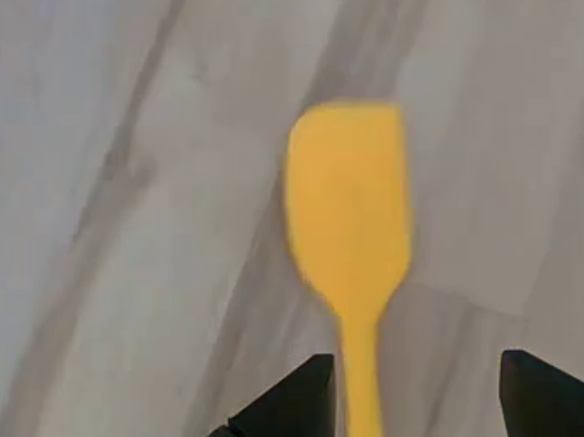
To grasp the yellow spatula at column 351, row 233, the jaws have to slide left.
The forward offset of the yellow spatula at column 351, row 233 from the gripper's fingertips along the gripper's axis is 6.5 centimeters.
